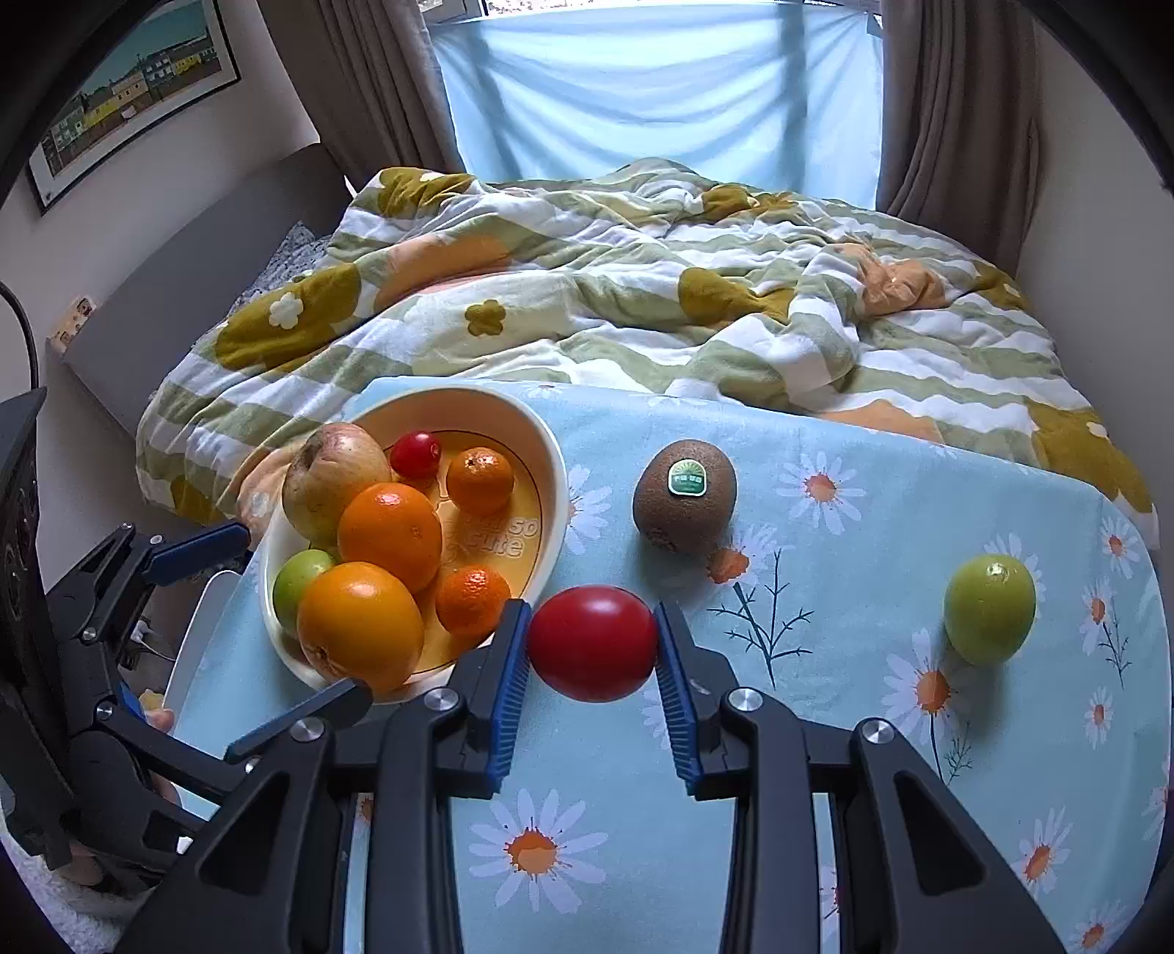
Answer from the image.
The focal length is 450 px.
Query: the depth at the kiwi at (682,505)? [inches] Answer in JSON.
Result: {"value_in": 8.1}
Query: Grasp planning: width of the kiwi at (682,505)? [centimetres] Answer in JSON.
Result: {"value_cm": 4.8}
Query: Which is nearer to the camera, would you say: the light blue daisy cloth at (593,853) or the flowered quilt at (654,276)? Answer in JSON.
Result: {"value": "light blue daisy cloth"}
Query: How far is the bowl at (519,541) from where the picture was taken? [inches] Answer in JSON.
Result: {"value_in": 9.4}
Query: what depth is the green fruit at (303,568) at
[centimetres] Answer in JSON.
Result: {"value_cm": 19.4}
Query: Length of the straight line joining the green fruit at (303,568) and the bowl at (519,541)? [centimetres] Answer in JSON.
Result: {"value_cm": 11.8}
